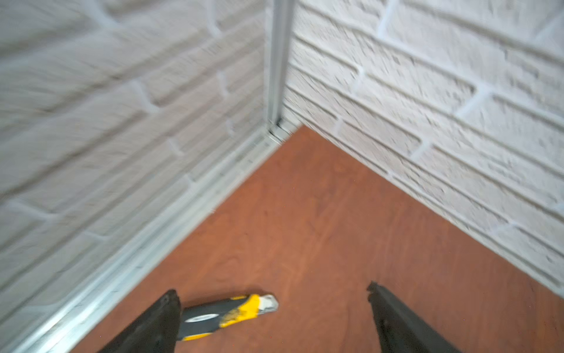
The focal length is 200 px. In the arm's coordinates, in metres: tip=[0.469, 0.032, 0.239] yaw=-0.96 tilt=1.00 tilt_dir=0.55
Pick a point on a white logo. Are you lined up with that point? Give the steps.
White logo: pixel (202, 318)
Where the gripper would land if lowered straight down: (262, 301)
Gap right in the picture ≈ -0.079 m
Gap up in the picture ≈ -0.018 m
Picture right, in the arm's axes = (cos(yaw), sin(yaw)) = (cos(-0.96), sin(-0.96)) = (0.574, -0.819)
Picture up, in the arm's axes = (-sin(yaw), cos(yaw)) = (0.819, 0.574)
Move = gap right × picture right + gap up × picture up = -0.079 × (0.574, -0.819) + (-0.018) × (0.819, 0.574) = (-0.060, 0.054) m
New position = tip + move = (0.469, 0.032) + (-0.060, 0.054) = (0.409, 0.086) m
Distance to move = √((-0.060)² + 0.054²) = 0.081 m
Lined up (within 0.02 m)? 0.081 ≥ 0.02, so no
